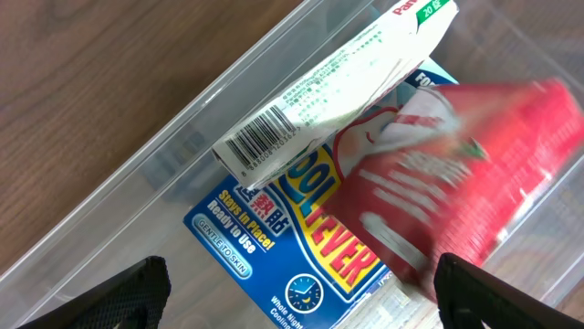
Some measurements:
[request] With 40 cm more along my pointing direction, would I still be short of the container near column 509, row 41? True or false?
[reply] False
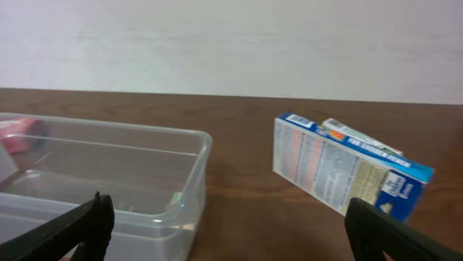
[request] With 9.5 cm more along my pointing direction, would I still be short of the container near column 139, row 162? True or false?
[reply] True
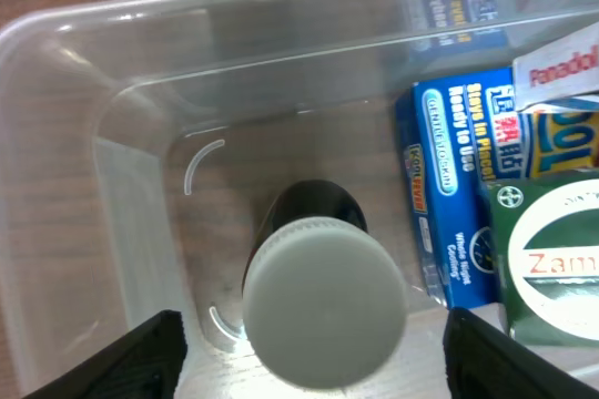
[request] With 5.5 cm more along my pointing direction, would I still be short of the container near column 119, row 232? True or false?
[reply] True
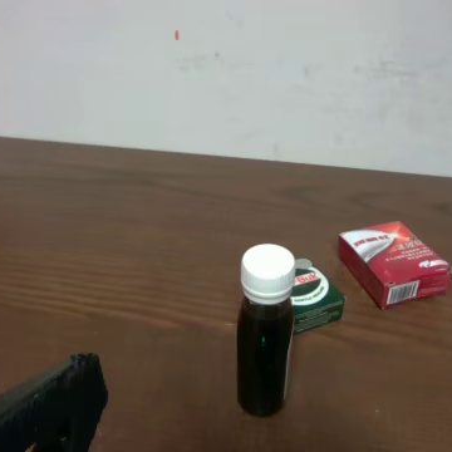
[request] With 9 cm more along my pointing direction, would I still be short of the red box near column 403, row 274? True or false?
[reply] True
